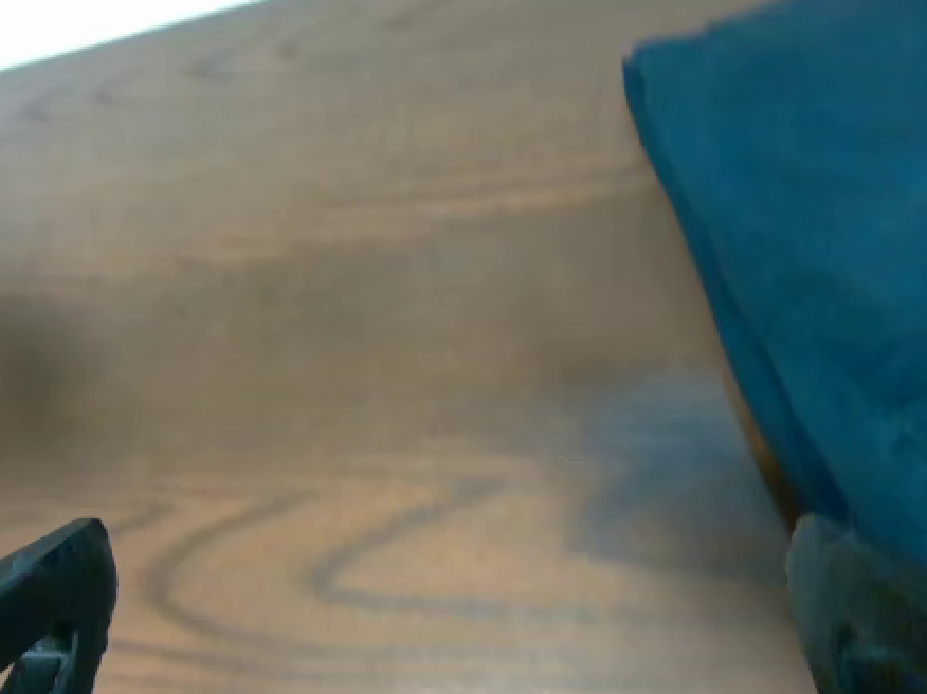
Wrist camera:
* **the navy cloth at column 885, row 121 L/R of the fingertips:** right
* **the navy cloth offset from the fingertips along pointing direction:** 303 mm
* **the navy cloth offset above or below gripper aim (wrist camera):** 17 mm up
